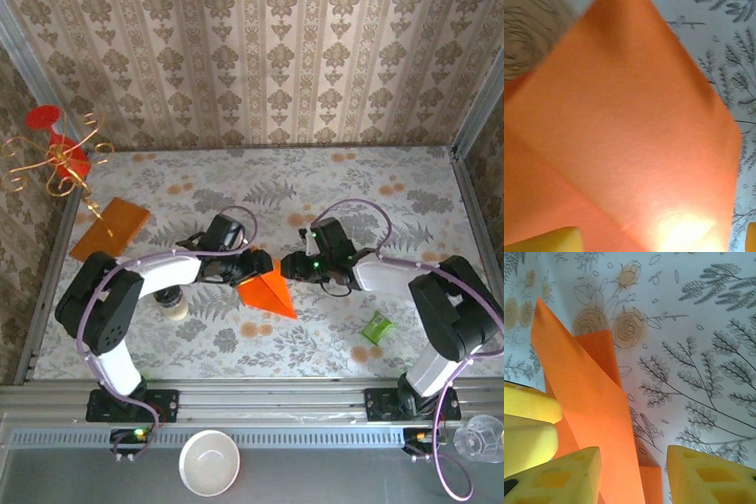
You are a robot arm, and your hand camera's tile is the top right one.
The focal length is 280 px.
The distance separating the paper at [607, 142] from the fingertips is 1.8 in.
